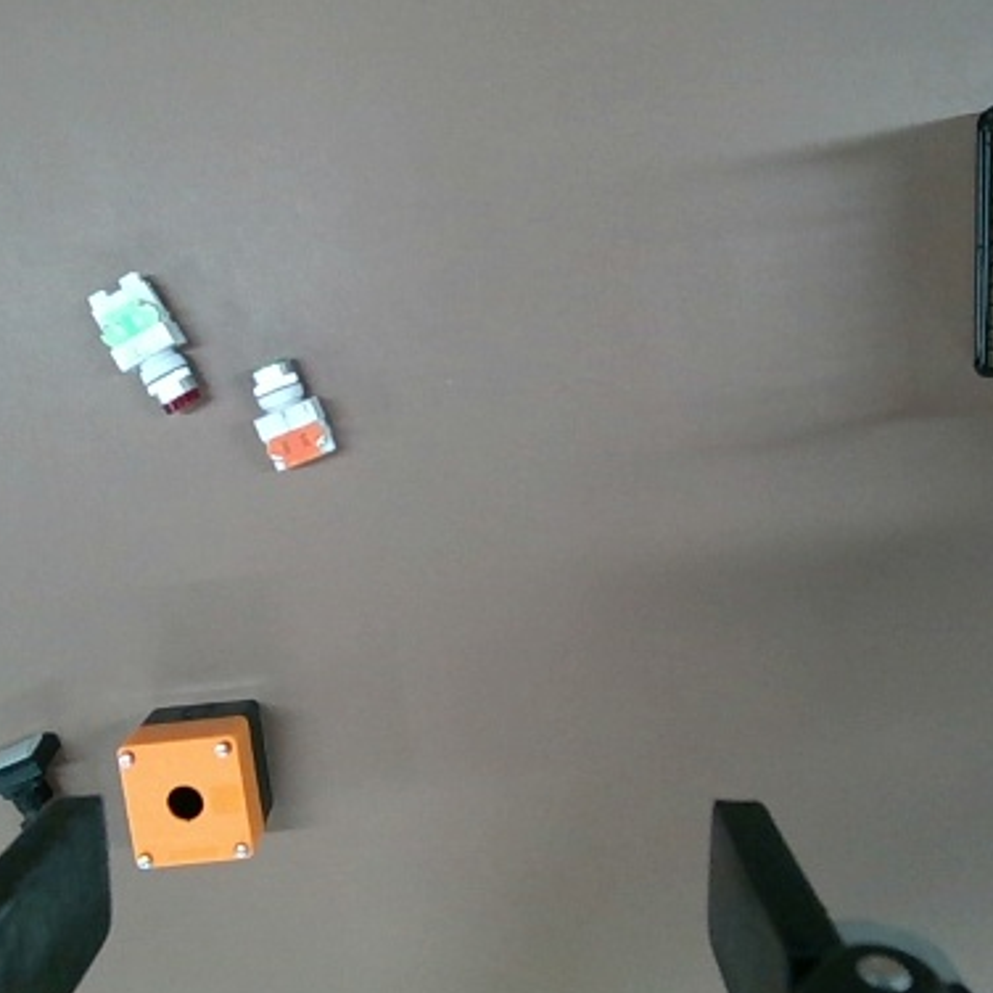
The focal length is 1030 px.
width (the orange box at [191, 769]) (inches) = 3
